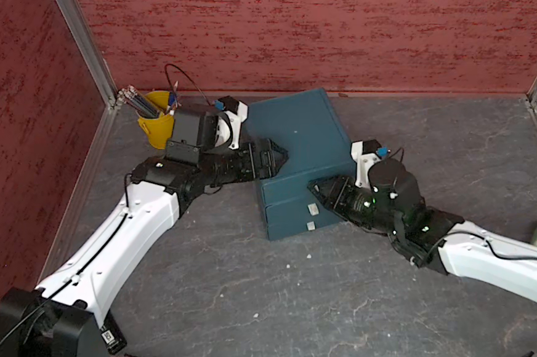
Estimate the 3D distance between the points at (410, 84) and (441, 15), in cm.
23.5
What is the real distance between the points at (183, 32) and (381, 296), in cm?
77.1
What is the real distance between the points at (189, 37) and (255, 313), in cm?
67.6
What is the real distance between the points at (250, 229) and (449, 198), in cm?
46.1
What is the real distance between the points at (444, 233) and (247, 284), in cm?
44.9
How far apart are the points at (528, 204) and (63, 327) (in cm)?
96.0
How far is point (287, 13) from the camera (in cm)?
106.6
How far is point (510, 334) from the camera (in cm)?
84.1
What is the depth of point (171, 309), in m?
0.864
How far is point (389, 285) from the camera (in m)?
0.899
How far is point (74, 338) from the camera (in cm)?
40.5
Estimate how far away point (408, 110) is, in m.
1.201
